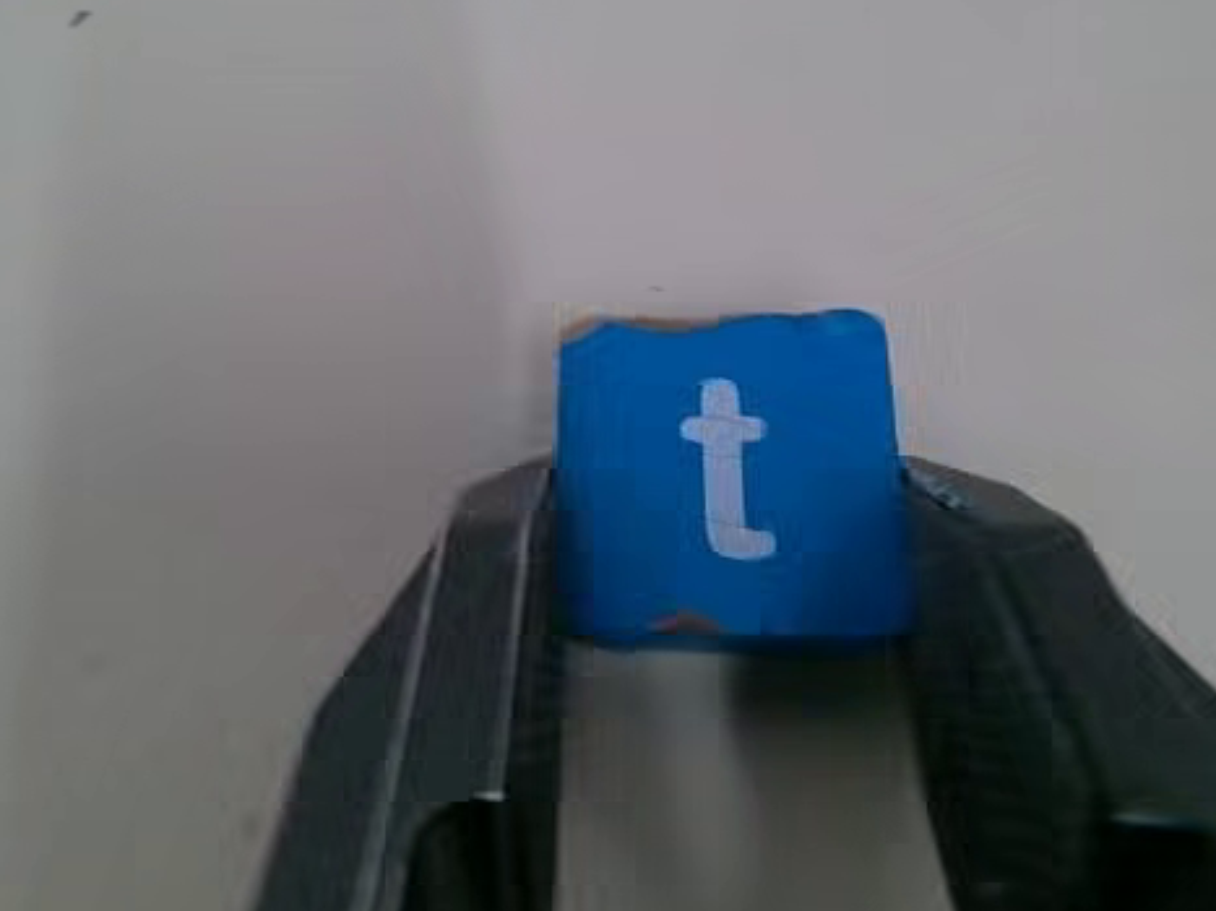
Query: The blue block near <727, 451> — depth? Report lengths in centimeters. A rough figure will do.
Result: 10
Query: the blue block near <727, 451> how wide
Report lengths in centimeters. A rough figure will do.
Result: 3
